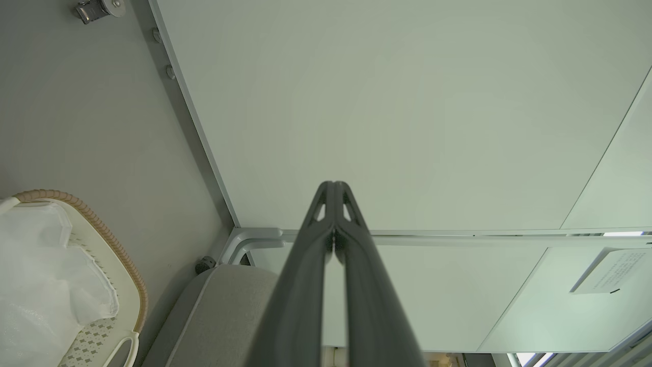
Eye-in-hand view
**Question:** What's the 3D distance point 448,313 to point 442,210?
[A] 19.4 centimeters
[B] 67.4 centimeters
[C] 125.7 centimeters
[D] 36.1 centimeters
**Answer:** B

**Question:** How far from the camera would you say point 578,274 is?
[A] 183.7 centimeters
[B] 93.0 centimeters
**Answer:** B

**Question:** Let me know the depth of point 292,55.
[A] 27.6 centimeters
[B] 13.4 centimeters
[C] 6.5 centimeters
[D] 56.9 centimeters
**Answer:** D

**Question:** how far away is point 518,147 from the camera in this shot
[A] 64.4 centimeters
[B] 123.3 centimeters
[C] 236.0 centimeters
[D] 33.7 centimeters
**Answer:** A

**Question:** What is the depth value of point 448,313?
[A] 116.2 centimeters
[B] 59.5 centimeters
[C] 443.3 centimeters
[D] 226.9 centimeters
**Answer:** A

**Question:** Is the gap between the camera and point 150,268 smaller than 110 centimeters?
[A] No
[B] Yes
**Answer:** B

